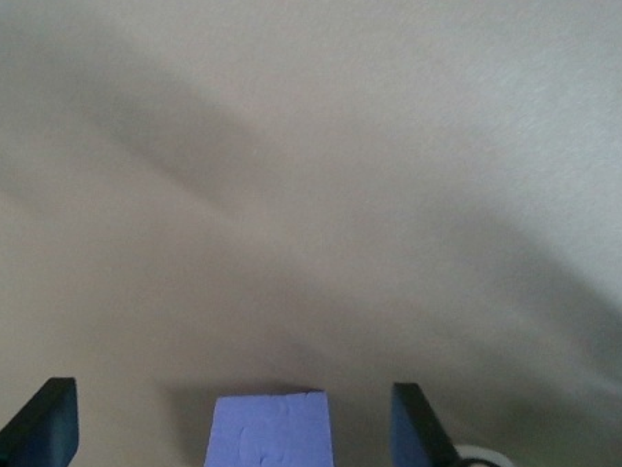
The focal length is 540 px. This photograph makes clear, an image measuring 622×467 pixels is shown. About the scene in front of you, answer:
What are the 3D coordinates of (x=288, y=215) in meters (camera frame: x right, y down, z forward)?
(-0.011, -0.009, 0.258)

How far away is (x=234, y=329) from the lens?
28.3 cm

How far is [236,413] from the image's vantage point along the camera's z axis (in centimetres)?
28.8

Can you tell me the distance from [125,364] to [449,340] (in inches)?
6.87

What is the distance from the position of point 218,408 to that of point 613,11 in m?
0.265

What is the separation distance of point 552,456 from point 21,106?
13.34 inches

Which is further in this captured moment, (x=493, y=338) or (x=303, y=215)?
(x=493, y=338)

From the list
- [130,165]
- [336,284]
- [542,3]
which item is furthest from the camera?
[336,284]

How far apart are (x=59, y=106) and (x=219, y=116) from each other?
7.4 cm

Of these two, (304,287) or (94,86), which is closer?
(94,86)

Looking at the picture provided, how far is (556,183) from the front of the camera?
0.836ft

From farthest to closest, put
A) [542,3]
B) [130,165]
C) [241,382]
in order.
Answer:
[241,382], [130,165], [542,3]

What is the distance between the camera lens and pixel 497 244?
10.49 inches

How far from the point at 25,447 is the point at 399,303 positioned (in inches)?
7.69

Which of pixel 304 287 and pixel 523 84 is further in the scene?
pixel 304 287

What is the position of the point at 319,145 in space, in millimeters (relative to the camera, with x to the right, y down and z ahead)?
(4, -41, 245)

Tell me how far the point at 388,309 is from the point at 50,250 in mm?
175

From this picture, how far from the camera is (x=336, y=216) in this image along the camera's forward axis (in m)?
0.259

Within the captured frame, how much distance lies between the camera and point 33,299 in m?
0.273

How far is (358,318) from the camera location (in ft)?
0.923

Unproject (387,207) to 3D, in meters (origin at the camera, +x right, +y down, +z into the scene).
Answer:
(0.036, -0.013, 0.257)

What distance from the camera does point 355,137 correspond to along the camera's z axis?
0.799 ft

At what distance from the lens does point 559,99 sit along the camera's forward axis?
9.43 inches
